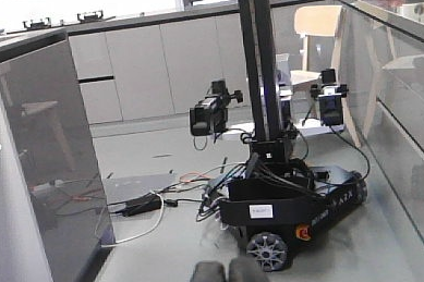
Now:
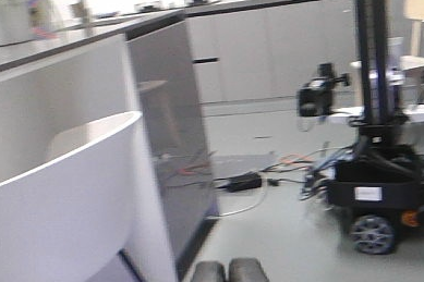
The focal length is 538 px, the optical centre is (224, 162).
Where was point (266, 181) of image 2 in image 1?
[164, 202]
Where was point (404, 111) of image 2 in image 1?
[295, 125]
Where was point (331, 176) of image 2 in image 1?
[226, 195]
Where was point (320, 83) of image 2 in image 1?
[212, 101]
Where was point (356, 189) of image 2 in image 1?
[250, 208]
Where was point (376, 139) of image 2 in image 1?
[268, 155]
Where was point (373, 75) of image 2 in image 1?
[262, 92]
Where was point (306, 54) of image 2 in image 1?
[204, 70]
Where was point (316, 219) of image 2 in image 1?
[214, 239]
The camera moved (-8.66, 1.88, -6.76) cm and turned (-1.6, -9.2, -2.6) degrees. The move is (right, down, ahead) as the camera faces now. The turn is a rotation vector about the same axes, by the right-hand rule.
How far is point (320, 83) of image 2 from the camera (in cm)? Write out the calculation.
Match in image 1: (212, 101)
Lens distortion: small
Without the rotation = (212, 101) rotated by (1.6, 9.2, 2.6) degrees = (302, 87)
Shift in x = 302 - 320 = -18 px
Pixels from centre = 302 - 224 = 78 px
Depth = (focal length * move right - pixels from centre * move ahead) / shift = (538 * (-8.66) - 78 * (-6.76)) / (-18) = (-4659.08 - (-527.28)) / (-18) = -4131.8 / (-18) = 229.5 cm
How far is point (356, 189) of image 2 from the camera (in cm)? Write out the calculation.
Match in image 1: (250, 208)
Lens distortion: small
Without the rotation = (250, 208) rotated by (1.6, 9.2, 2.6) degrees = (336, 197)
Shift in x = 336 - 356 = -20 px
Pixels from centre = 336 - 224 = 112 px
Depth = (focal length * move right - pixels from centre * move ahead) / shift = (538 * (-8.66) - 112 * (-6.76)) / (-20) = (-4659.08 - (-757.12)) / (-20) = -3901.96 / (-20) = 195.1 cm
